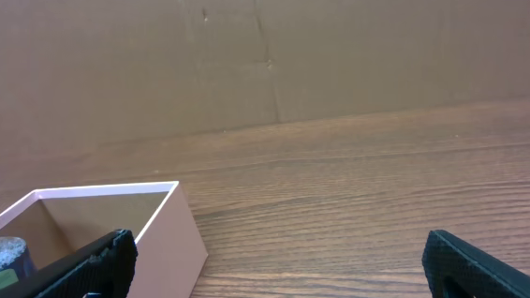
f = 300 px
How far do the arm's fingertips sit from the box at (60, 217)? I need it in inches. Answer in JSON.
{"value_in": 14.3}
